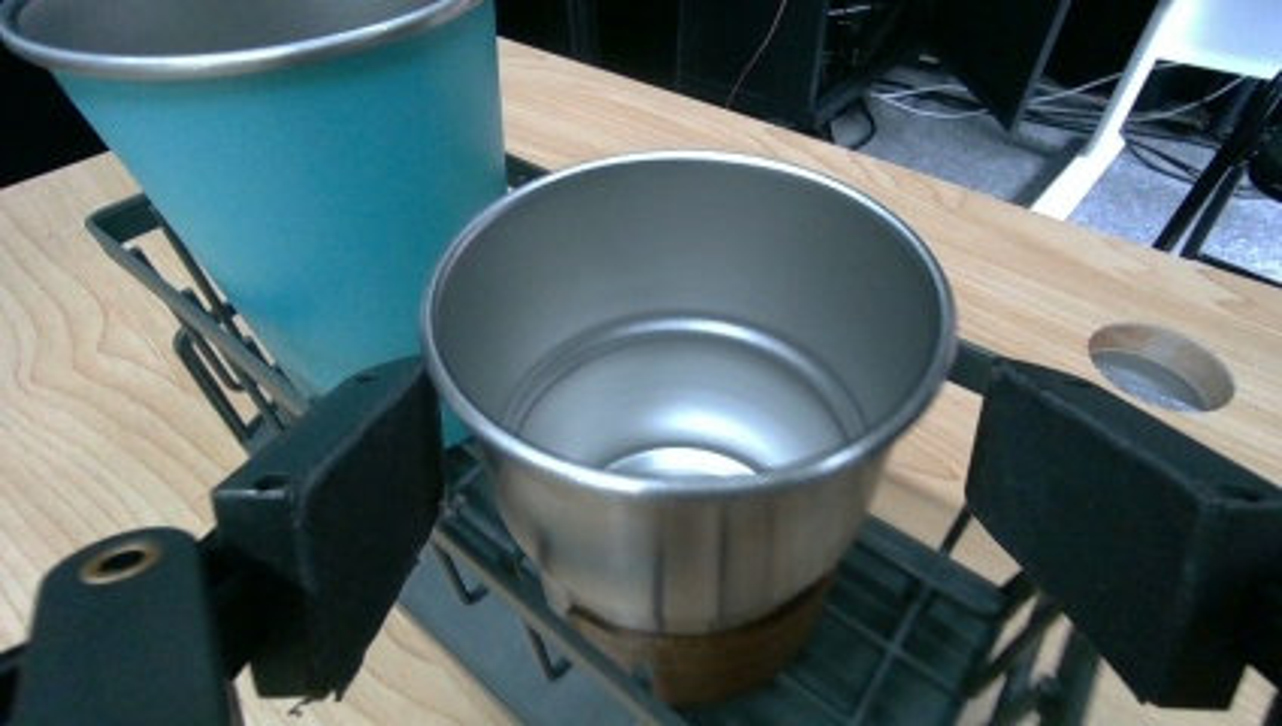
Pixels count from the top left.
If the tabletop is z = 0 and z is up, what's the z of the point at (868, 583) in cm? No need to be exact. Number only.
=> 4
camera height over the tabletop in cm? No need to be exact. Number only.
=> 19
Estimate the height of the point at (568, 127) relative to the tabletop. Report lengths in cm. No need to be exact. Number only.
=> 0
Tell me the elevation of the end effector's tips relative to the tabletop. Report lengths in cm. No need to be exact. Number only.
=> 11
